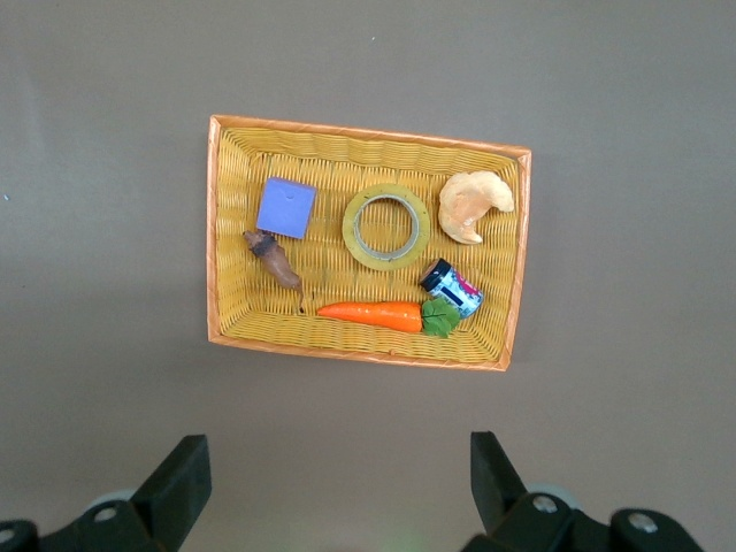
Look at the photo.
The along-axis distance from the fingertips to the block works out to 15.6 in.
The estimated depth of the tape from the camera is 23.1 in.
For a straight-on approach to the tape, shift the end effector 2.0 in to the right and 1.4 in up.
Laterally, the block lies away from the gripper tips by 3.4 in to the left.
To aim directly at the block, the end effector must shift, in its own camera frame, up.
